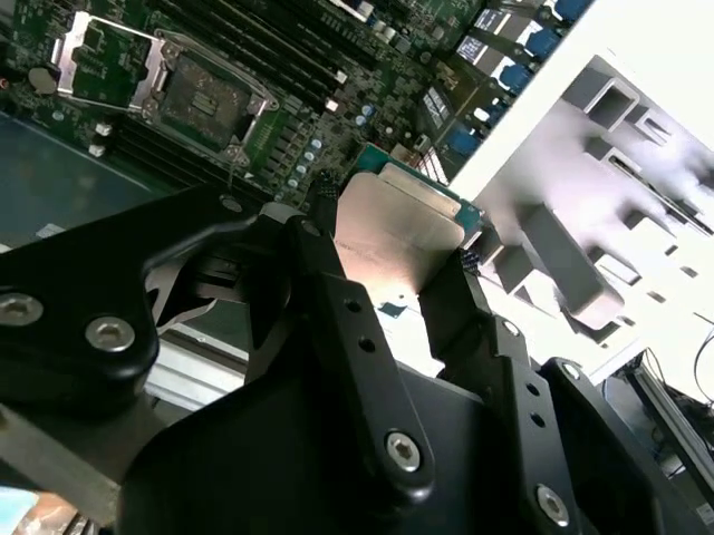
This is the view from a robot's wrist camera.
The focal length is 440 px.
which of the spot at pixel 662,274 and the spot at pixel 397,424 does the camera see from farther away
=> Comparing how far the spot at pixel 662,274 and the spot at pixel 397,424 are from the camera, the farther is the spot at pixel 662,274.
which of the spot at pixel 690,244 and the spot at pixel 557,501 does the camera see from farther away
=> Comparing how far the spot at pixel 690,244 and the spot at pixel 557,501 are from the camera, the farther is the spot at pixel 690,244.
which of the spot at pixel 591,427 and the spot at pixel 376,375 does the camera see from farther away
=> Comparing how far the spot at pixel 591,427 and the spot at pixel 376,375 are from the camera, the farther is the spot at pixel 591,427.
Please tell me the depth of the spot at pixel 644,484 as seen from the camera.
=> Relative to the camera, the spot at pixel 644,484 sits at a depth of 8.2 cm.
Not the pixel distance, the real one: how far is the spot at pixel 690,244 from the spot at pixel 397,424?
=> Taking depth into account, the spot at pixel 690,244 and the spot at pixel 397,424 are 49.3 cm apart.
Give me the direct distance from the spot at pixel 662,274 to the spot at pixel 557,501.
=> The straight-line distance between the spot at pixel 662,274 and the spot at pixel 557,501 is 49.0 cm.
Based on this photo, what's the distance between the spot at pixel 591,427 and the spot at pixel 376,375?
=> The spot at pixel 591,427 and the spot at pixel 376,375 are 5.6 cm apart.
